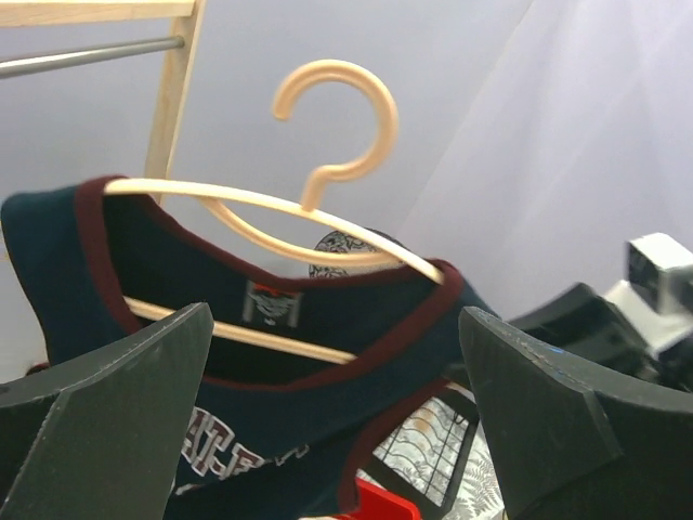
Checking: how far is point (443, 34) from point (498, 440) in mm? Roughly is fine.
768mm.
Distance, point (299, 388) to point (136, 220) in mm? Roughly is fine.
167mm.
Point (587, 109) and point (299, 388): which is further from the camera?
Point (587, 109).
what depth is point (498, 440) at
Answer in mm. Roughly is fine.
112mm.
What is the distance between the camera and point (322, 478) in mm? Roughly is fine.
386mm.
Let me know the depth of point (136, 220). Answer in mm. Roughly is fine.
275mm.
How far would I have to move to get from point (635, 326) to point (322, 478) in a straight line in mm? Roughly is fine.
285mm.
